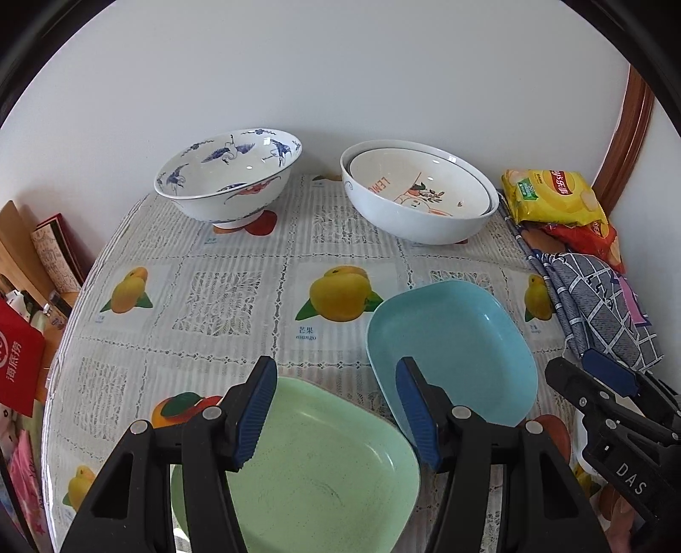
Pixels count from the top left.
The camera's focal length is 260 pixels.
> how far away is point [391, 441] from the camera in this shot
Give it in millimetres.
144 millimetres
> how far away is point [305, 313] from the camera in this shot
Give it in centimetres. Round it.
23 centimetres
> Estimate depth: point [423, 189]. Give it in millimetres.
341 millimetres
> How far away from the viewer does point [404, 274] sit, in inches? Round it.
10 inches
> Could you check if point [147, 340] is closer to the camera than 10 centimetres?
nope
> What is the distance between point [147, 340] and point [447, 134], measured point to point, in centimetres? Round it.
48 centimetres
